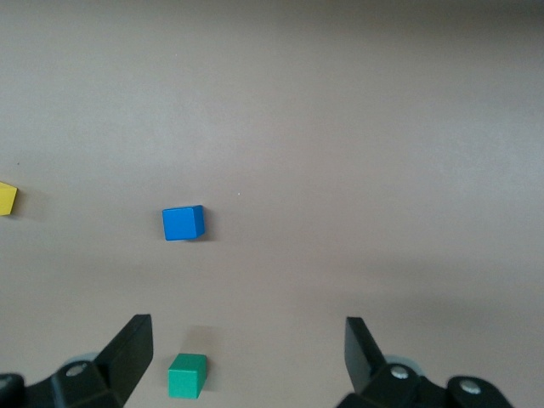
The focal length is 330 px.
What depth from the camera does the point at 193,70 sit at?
21.05 inches

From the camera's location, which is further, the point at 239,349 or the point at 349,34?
the point at 239,349

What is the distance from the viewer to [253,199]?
544mm

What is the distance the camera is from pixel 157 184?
1.813 feet

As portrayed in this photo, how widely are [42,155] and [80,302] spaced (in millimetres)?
263

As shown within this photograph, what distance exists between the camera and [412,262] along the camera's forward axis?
1.760 ft

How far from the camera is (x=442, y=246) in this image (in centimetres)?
53.2

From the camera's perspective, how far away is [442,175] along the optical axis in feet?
1.716

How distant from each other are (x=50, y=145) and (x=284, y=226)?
1.388 feet

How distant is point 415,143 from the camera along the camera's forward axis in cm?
52.2

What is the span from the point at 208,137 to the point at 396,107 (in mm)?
306

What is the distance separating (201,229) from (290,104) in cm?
24.7

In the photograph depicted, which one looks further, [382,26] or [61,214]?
[61,214]

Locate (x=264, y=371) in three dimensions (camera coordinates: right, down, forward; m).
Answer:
(-0.016, 0.289, 0.567)

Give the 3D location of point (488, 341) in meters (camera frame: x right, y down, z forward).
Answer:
(0.354, 0.225, 0.539)

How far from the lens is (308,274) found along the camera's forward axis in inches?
21.61
